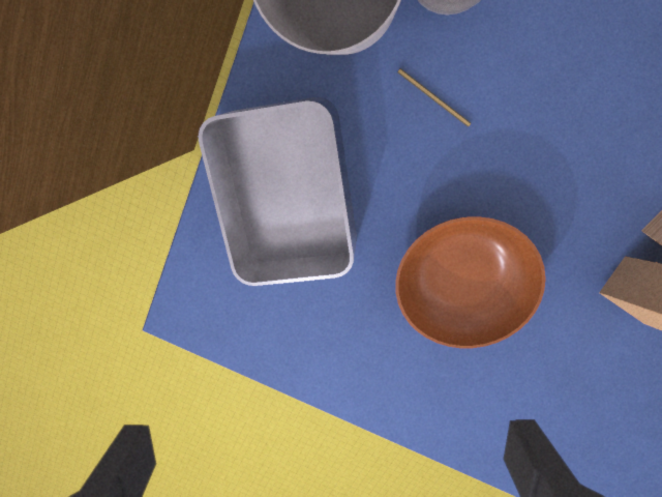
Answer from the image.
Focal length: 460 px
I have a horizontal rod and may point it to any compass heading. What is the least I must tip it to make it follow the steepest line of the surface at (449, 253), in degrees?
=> about 0 deg
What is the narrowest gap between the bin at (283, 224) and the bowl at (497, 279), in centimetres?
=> about 4.3 cm
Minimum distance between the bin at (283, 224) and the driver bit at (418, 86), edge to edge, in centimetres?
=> about 6.1 cm
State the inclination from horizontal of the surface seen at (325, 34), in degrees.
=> about 0 deg
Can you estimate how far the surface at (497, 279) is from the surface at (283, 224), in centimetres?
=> about 21.9 cm
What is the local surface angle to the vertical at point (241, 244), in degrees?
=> about 0 deg
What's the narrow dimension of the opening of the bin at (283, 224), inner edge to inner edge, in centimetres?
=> about 10.9 cm
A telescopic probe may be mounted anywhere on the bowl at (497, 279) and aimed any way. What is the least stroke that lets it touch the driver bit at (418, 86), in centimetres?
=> about 8.0 cm
